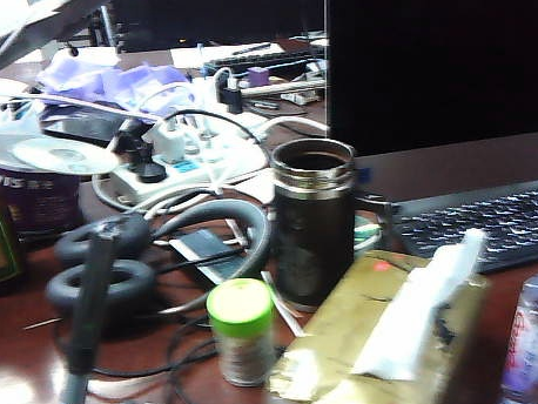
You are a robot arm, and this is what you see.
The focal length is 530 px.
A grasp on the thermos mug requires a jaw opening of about 7.6 centimeters.
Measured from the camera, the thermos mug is 48.2 centimeters away.
